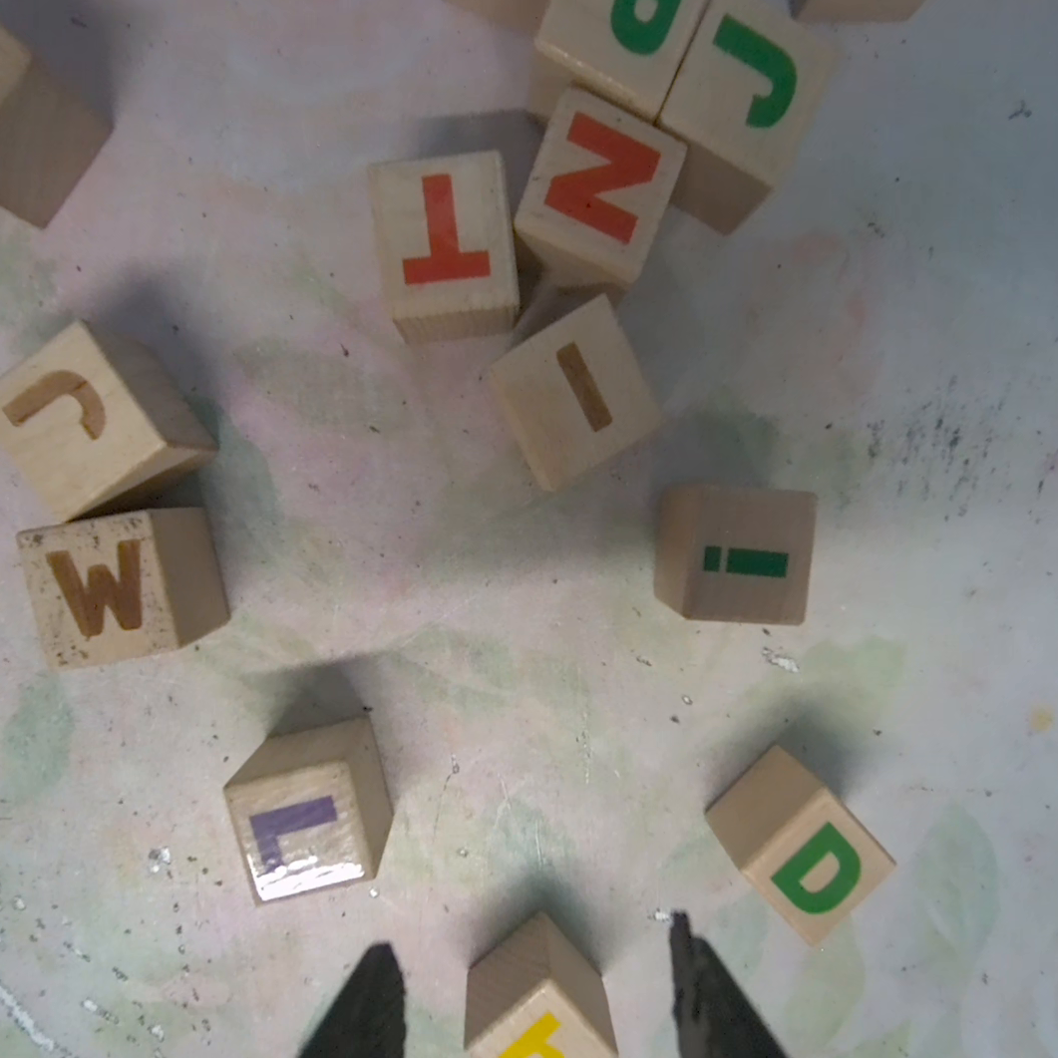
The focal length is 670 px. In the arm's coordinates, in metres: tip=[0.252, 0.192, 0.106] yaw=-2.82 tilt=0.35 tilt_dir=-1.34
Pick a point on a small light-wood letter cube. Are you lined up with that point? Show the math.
Small light-wood letter cube: at (795, 840)
Spot straight below the gripper: (512, 730)
Gap right in the picture ≈ 0.070 m
Gap up in the picture ≈ -0.018 m
Picture right, in the arm's axes = (cos(yaw), sin(yaw)) = (cos(-2.82), sin(-2.82)) = (-0.949, -0.316)
Picture up, in the arm's axes = (-sin(yaw), cos(yaw)) = (0.316, -0.949)
Move = gap right * picture right + gap up * picture up = 0.070 * (-0.949, -0.316) + (-0.018) * (0.316, -0.949) = (-0.072, -0.005) m
Goal = tip + move = (0.252, 0.192) + (-0.072, -0.005) = (0.180, 0.187) m
Distance to move = sqrt((-0.072)^2 + (-0.005)^2) = 0.072 m
Lined up (within 0.02 m)? 0.072 >= 0.02, so no
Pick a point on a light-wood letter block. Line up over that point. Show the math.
Light-wood letter block: at (309, 806)
Spot straight below the gripper: (512, 730)
Gap right in the picture ≈ -0.048 m
Gap up in the picture ≈ -0.007 m
Picture right, in the arm's axes = (cos(yaw), sin(yaw)) = (cos(-2.82), sin(-2.82)) = (-0.949, -0.316)
Picture up, in the arm's axes = (-sin(yaw), cos(yaw)) = (0.316, -0.949)
Move = gap right * picture right + gap up * picture up = -0.048 * (-0.949, -0.316) + (-0.007) * (0.316, -0.949) = (0.043, 0.022) m
Goal = tip + move = (0.252, 0.192) + (0.043, 0.022) = (0.295, 0.214) m
Distance to move = sqrt(0.043^2 + 0.022^2) = 0.048 m
Lined up to begin with (within 0.02 m)? 0.048 >= 0.02, so no
